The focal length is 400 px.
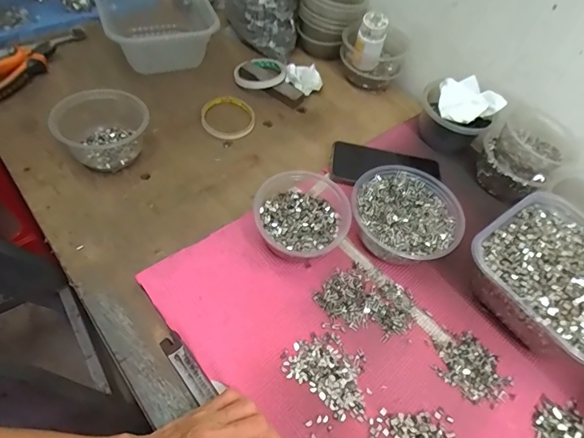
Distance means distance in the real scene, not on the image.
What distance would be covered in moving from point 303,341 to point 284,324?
2.8cm

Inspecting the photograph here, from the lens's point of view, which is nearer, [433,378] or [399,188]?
[433,378]

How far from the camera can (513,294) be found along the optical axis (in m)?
0.41

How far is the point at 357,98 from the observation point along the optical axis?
699 millimetres

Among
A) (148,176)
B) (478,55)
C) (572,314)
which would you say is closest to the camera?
(572,314)

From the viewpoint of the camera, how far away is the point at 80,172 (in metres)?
0.53

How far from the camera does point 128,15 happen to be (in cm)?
69.4

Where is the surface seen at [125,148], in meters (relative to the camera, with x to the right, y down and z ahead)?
(-0.220, -0.093, 0.532)

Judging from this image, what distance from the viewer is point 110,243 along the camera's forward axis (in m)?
0.48

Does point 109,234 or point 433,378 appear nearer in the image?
point 433,378

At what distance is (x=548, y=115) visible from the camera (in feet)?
1.88

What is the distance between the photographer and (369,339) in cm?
44.5

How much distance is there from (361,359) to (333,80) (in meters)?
0.47

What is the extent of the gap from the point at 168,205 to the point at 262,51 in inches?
14.40

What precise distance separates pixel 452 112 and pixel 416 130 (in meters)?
0.09

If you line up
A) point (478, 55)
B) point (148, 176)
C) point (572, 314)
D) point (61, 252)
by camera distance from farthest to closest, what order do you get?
point (478, 55)
point (148, 176)
point (61, 252)
point (572, 314)

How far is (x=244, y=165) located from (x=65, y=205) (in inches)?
9.21

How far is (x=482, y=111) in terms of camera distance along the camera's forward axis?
571 mm

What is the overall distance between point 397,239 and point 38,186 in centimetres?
45.3

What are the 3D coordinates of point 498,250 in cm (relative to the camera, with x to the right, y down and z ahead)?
(22.9, 3.5, 44.8)

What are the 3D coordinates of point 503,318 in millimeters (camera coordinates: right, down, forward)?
(241, 113, 459)

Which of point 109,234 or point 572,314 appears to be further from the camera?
point 109,234

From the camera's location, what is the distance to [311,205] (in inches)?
19.88
